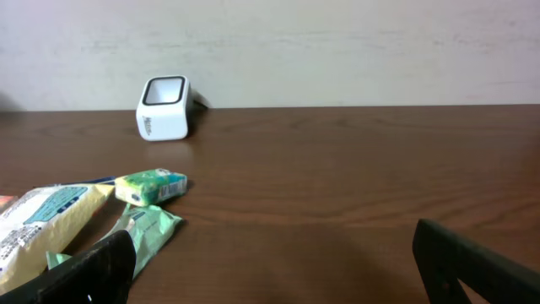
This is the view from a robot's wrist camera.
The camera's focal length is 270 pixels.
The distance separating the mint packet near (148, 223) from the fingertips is 0.233 meters.
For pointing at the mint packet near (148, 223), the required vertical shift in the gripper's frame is down.
